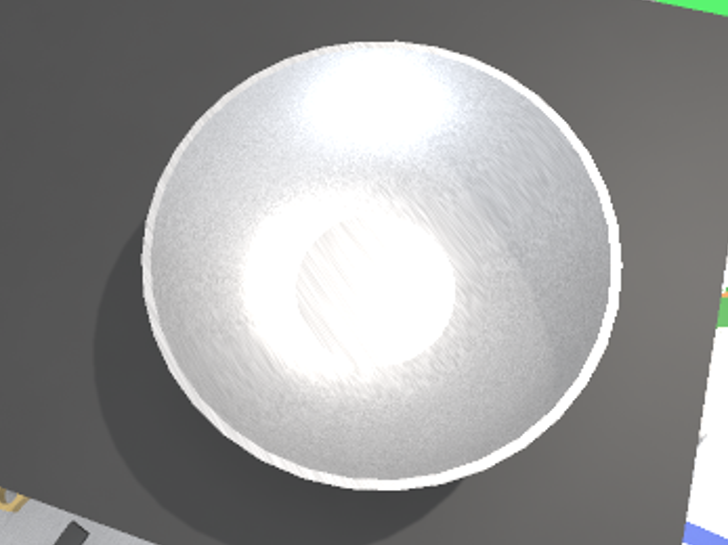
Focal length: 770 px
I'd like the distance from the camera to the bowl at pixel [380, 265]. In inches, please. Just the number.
12.2
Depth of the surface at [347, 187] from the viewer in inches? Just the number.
12.5
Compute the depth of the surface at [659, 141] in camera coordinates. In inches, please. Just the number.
13.0
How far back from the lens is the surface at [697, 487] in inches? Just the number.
24.4
